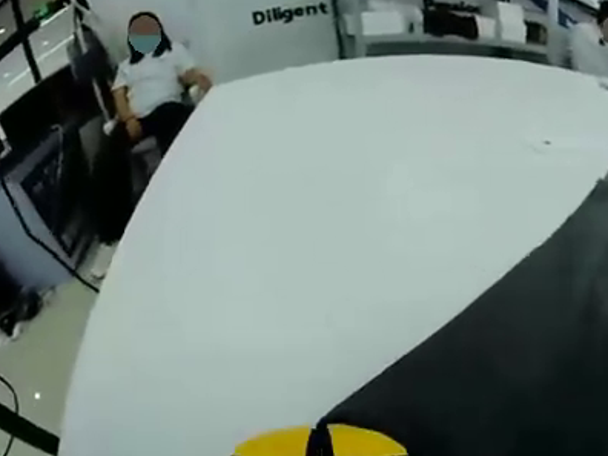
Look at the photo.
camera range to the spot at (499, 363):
13 cm
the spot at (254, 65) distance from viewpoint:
216 cm
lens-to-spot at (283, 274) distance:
21 cm
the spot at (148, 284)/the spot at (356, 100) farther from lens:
the spot at (356, 100)
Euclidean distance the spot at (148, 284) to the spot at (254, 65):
231 cm
